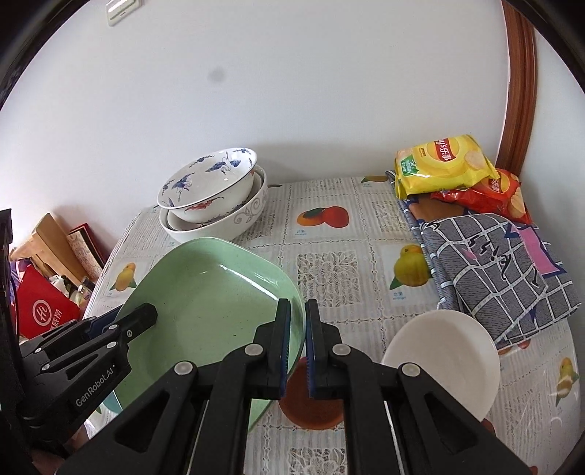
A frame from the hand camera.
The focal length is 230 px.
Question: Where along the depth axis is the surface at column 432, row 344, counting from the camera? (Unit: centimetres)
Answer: From the viewpoint of this photo, the surface at column 432, row 344 is 17.7 cm away.

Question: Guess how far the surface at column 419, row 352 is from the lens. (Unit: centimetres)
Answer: Seen from the camera, the surface at column 419, row 352 lies at a depth of 17.6 cm.

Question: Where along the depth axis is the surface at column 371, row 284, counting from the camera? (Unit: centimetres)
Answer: The depth of the surface at column 371, row 284 is 26.7 cm.

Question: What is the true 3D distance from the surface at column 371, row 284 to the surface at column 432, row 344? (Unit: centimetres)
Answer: Measured point to point, the surface at column 371, row 284 and the surface at column 432, row 344 are 11.0 cm apart.

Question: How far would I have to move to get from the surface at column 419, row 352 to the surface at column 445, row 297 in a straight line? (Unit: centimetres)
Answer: The surface at column 419, row 352 and the surface at column 445, row 297 sit about 7.9 cm from each other.

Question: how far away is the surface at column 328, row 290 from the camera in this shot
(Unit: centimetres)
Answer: The distance between the lens and the surface at column 328, row 290 is 27.2 cm.

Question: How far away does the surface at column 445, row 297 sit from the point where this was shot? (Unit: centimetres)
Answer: The surface at column 445, row 297 sits 21.4 cm from the camera.

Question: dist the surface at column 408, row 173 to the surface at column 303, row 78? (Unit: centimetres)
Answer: The distance of the surface at column 408, row 173 from the surface at column 303, row 78 is about 24.3 cm.

